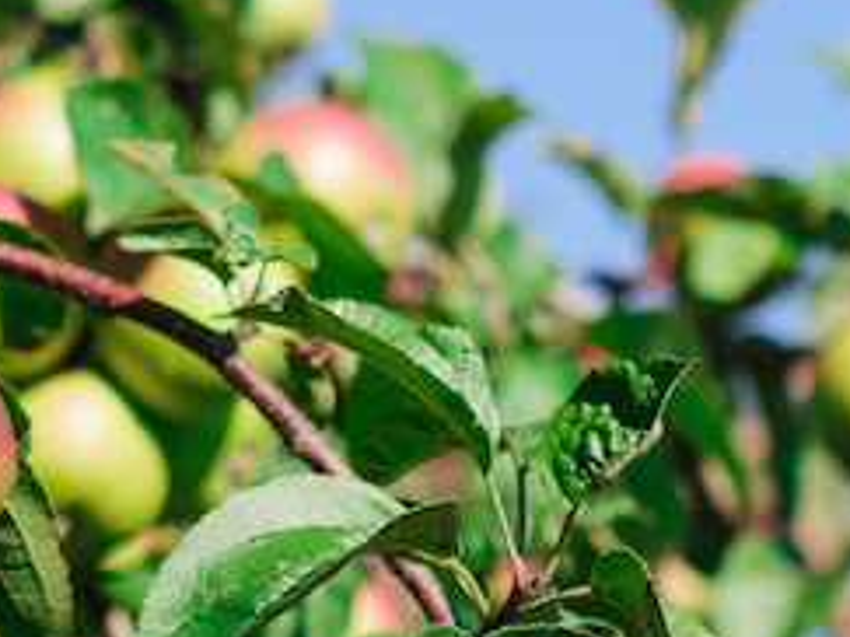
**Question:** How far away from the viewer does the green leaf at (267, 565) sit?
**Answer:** 75.9 cm

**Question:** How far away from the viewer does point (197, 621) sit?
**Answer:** 75.3 cm

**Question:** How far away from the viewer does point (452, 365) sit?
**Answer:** 81.3 cm

